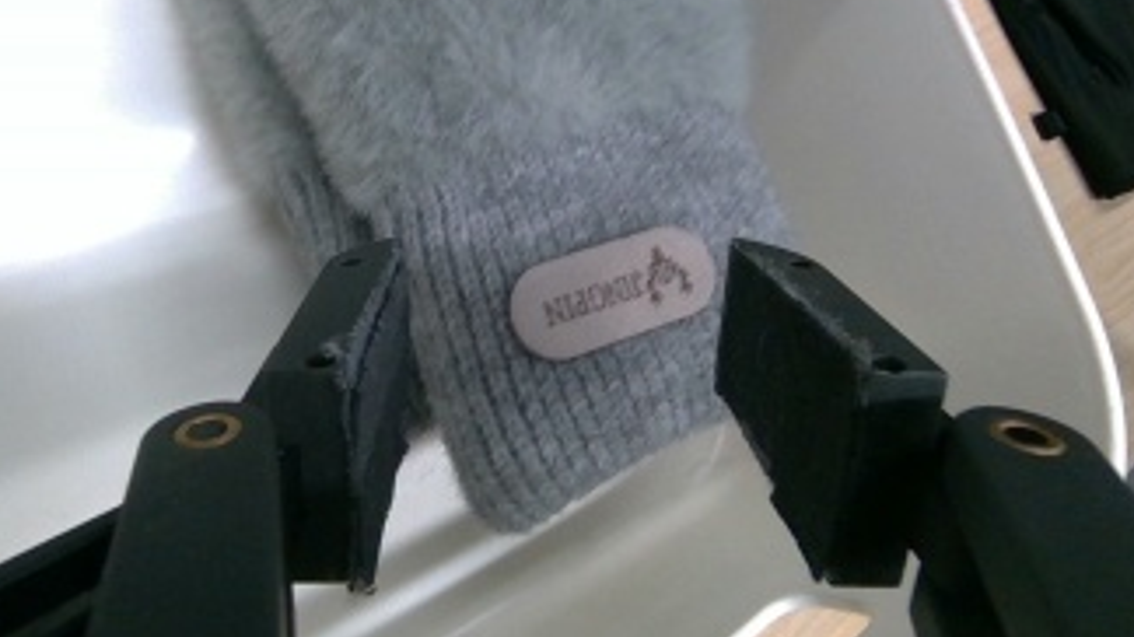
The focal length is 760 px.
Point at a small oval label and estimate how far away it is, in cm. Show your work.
Position in the image: (614, 299)
Edge pixels: (512, 325), (711, 259)
Apparent span = √((711 - 512)² + (325 - 259)²) = 210 px
True span ≈ 4.1 cm
Distance from the camera = focal length · true span / apparent span = 760 · 4.1 / 210 = 14.8 cm
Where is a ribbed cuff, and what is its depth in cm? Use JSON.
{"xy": [582, 358], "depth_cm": 14.0}
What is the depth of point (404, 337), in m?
0.10
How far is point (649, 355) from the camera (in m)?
0.14
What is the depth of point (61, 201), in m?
0.16
